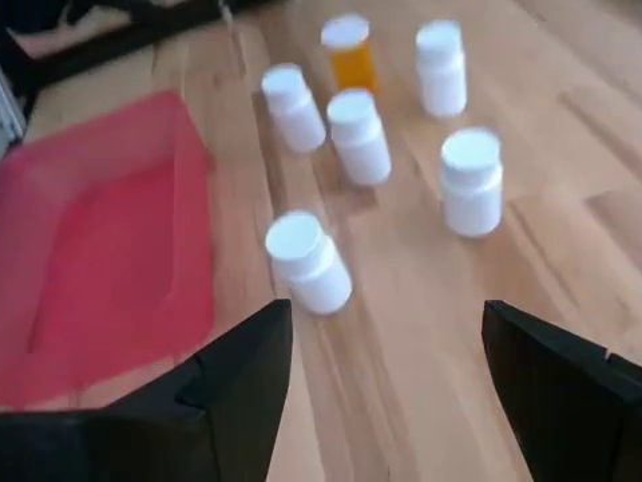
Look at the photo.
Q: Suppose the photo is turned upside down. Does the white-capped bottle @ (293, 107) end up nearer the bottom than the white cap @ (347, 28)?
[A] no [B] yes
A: A
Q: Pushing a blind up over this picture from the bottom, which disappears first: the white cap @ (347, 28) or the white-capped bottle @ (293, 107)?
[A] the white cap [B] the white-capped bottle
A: B
